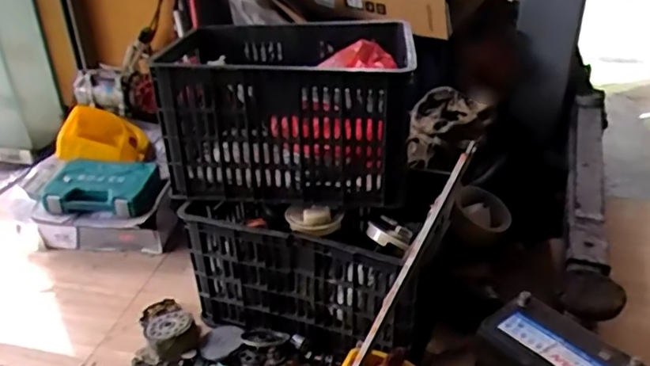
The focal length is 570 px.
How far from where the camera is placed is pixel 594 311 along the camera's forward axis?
1082mm

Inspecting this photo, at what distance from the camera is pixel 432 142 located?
1522 millimetres

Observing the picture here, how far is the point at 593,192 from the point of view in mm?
1457

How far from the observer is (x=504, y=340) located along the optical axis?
931 mm

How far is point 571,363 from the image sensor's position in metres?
0.87

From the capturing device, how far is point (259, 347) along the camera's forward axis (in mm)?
1129

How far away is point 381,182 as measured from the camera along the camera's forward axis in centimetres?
111.7

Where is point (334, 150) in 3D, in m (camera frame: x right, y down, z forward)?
(0.018, -0.064, 1.112)

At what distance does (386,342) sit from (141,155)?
102.4 cm

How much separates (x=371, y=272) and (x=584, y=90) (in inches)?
48.83

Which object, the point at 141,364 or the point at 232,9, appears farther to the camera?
the point at 232,9

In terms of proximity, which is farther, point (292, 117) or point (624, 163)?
point (624, 163)

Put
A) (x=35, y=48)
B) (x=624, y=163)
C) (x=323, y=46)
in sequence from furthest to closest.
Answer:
(x=35, y=48)
(x=624, y=163)
(x=323, y=46)

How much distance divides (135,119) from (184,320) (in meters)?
0.92

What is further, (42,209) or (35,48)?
(35,48)

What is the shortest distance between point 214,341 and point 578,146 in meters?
1.14

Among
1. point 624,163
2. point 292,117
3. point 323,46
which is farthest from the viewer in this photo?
point 624,163

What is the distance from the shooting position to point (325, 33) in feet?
4.34

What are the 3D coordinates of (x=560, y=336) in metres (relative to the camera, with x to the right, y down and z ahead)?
(0.380, 0.247, 0.925)

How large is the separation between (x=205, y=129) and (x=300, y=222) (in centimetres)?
26.6

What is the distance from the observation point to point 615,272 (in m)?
1.35

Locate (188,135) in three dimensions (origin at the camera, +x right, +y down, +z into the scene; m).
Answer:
(-0.278, -0.096, 1.167)

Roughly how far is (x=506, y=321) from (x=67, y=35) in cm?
193.7
